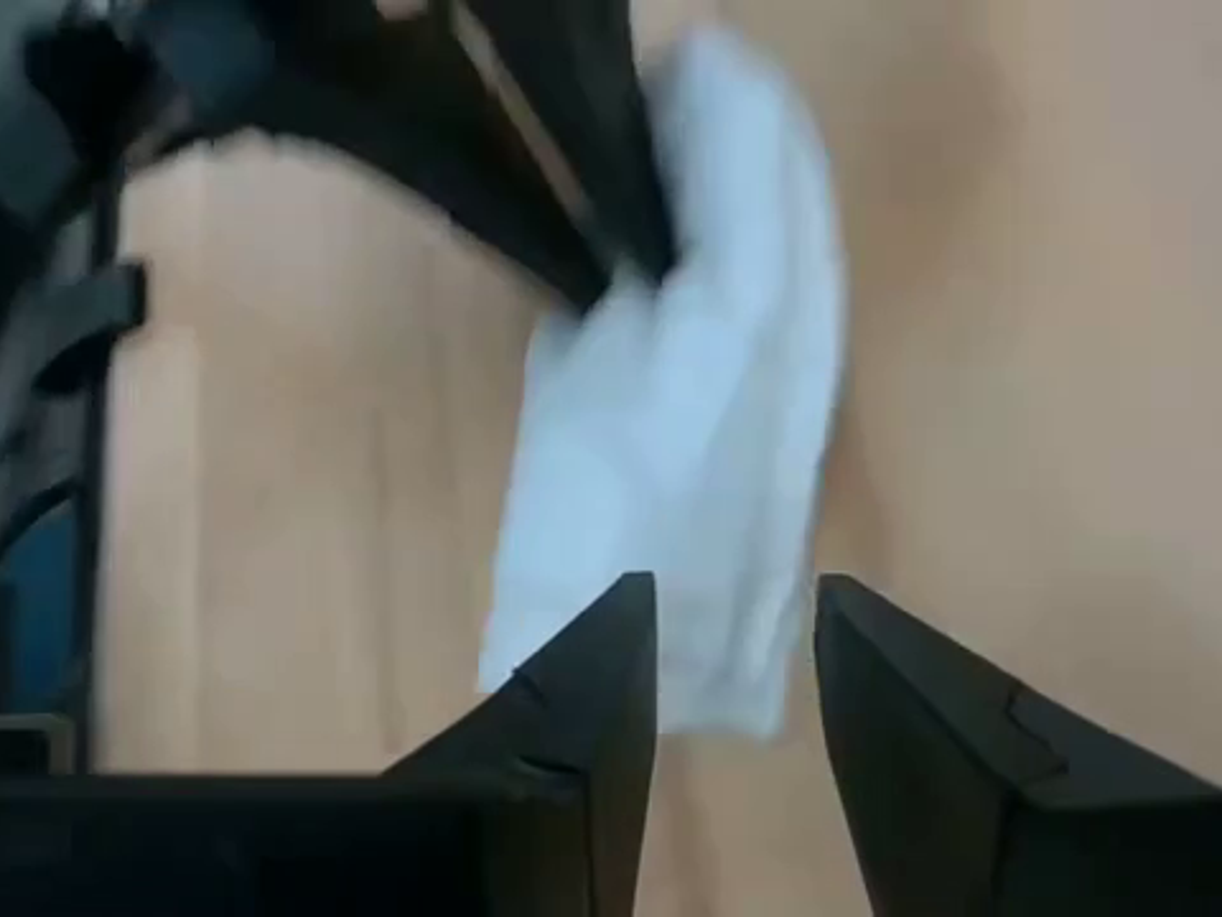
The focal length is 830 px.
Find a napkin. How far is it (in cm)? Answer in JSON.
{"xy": [688, 436], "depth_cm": 14.8}
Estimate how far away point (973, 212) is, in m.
0.155
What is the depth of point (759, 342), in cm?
15.1
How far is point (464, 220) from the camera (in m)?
0.159
